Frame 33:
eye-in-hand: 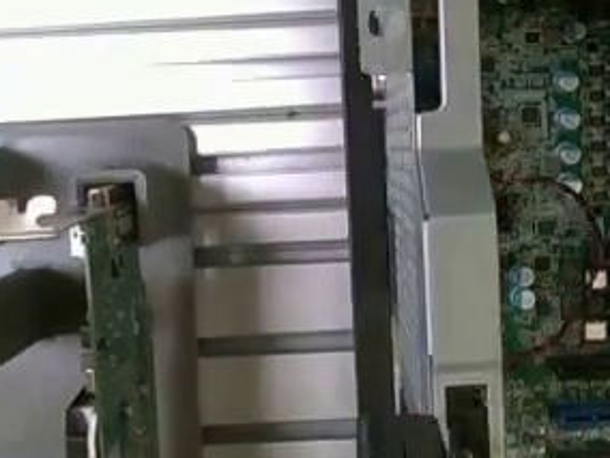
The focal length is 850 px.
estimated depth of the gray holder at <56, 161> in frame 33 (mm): 363
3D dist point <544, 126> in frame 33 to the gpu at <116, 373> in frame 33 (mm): 191
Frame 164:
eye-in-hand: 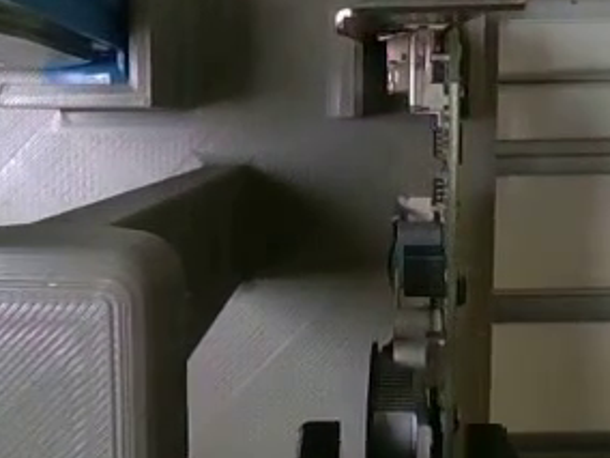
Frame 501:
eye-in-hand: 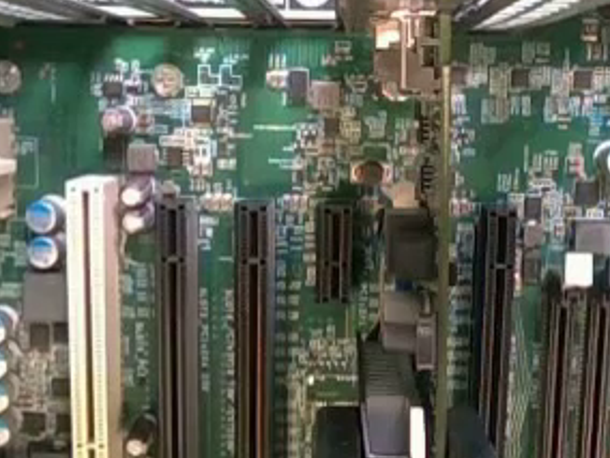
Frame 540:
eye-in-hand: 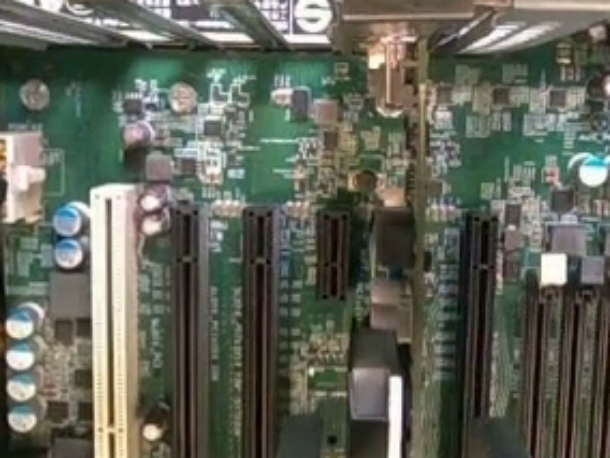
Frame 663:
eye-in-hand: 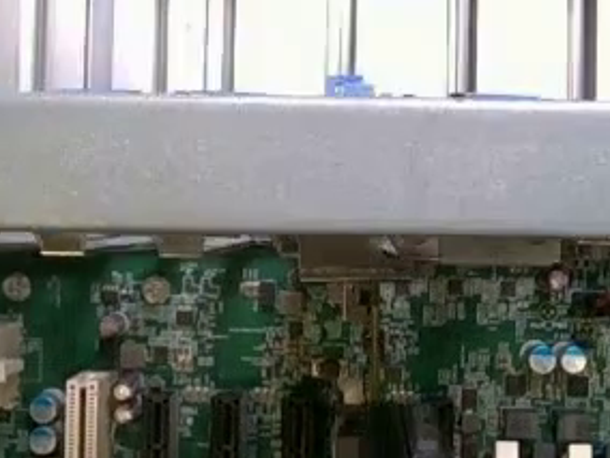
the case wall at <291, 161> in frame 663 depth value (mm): 101
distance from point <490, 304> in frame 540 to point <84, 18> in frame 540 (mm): 132
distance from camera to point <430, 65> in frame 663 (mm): 272
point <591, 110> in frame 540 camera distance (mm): 234
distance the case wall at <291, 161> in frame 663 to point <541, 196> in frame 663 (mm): 30
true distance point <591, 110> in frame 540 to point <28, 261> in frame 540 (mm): 166
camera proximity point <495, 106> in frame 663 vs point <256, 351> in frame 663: point <495, 106> in frame 663
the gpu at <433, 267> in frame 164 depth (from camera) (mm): 143
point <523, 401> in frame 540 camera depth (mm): 243
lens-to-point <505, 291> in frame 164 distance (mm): 225
